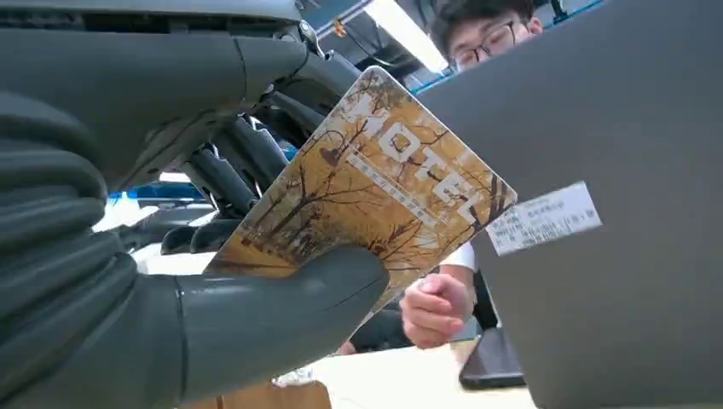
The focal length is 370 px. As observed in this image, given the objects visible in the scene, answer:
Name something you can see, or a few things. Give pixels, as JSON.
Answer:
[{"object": "yellow-brown printed plastic card", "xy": [367, 200]}]

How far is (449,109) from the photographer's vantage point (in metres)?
0.228

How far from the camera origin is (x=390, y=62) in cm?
354.9

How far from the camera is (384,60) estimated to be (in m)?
3.509
